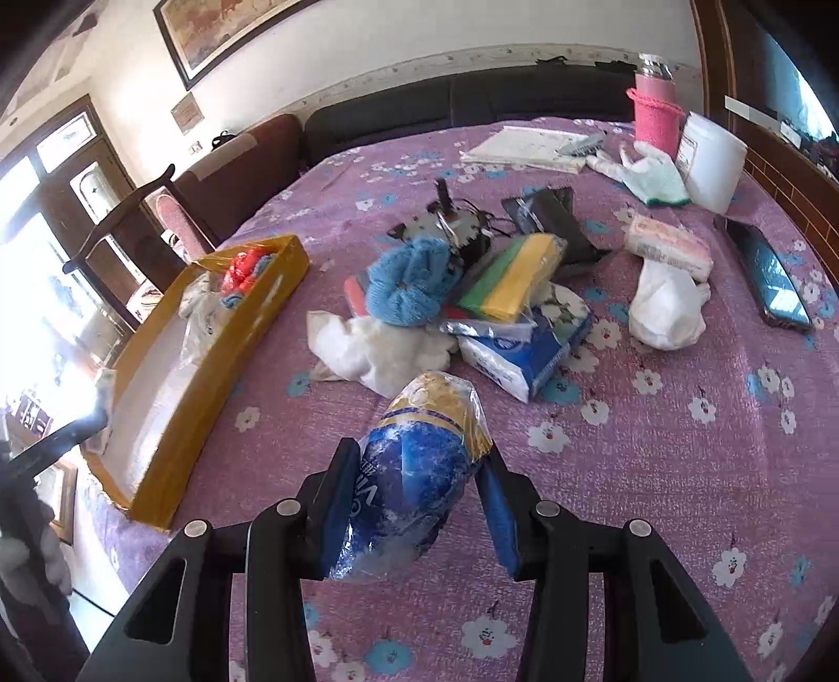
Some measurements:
1. If someone pokes the left side of the white rag located at (378, 347) from the camera's perspective, does it slide closer or farther with respect to the white glove located at (651, 173)?
Closer
2. If the white rag located at (378, 347) is to end up where the white glove located at (651, 173) is now, must it go right or left in the camera view?
Right
3. If the photo is cropped starting at the lower edge, would the white glove located at (651, 173) be removed before the green-and-yellow sponge pack located at (512, 278)?
No
4. Does the blue-and-white tissue pack located at (530, 352) fail to be nearer the camera than the white glove located at (651, 173)?
No
